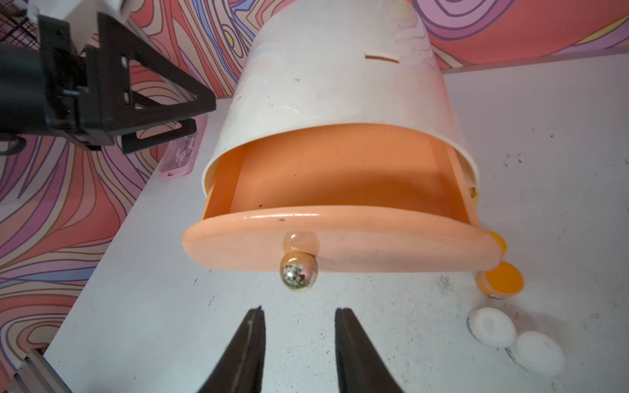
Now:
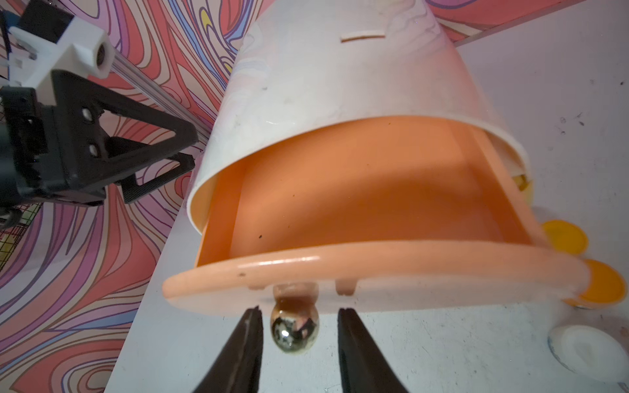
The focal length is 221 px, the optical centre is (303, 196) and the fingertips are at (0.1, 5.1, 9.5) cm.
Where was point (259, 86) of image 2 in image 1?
[288, 76]
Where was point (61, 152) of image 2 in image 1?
[99, 93]
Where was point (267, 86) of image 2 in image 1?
[299, 78]
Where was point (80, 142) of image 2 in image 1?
[116, 88]
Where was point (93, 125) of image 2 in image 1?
[127, 73]
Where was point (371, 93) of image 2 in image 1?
[385, 105]
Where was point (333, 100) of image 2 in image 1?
[357, 104]
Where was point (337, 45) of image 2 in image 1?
[362, 59]
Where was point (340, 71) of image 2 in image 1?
[364, 82]
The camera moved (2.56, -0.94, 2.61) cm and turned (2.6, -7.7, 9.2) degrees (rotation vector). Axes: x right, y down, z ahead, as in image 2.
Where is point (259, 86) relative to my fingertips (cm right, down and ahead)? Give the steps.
In image 1: (288, 76)
Lens distortion: small
Corrected for the turn = (288, 76) rotated by (-2.6, 7.7, -9.2) degrees = (300, 91)
Disparity in x = 300 - 259 = 41 px
Pixels from centre = 300 - 303 = -3 px
Depth = (focal length * move right - pixels from centre * move ahead) / disparity = (221 * 2.56 - (-3) * 2.61) / 41 = (565.76 - (-7.83)) / 41 = 573.59 / 41 = 14.0 cm
Right of the camera ≈ -2.8 cm
Down from the camera ≈ -6.5 cm
Offset = (right, down, depth) - fingertips = (-2.8, -6.5, 14.0) - (0.1, 5.1, 9.5) = (-2.9, -11.6, 4.5) cm
Between the fingers? no
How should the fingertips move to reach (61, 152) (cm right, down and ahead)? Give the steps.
In image 1: (99, 93)
Lens distortion: small
Corrected for the turn = (99, 93) rotated by (-2.6, 7.7, -9.2) degrees = (140, 142)
Disparity in x = 140 - 61 = 79 px
Pixels from centre = 140 - 303 = -163 px
Depth = (focal length * move right - pixels from centre * move ahead) / disparity = (221 * 2.56 - (-163) * 2.61) / 79 = (565.76 - (-425.43)) / 79 = 991.19 / 79 = 12.5 cm
Right of the camera ≈ -13.7 cm
Down from the camera ≈ -2.3 cm
Offset = (right, down, depth) - fingertips = (-13.7, -2.3, 12.5) - (0.1, 5.1, 9.5) = (-13.8, -7.4, 3.0) cm
Between the fingers? no
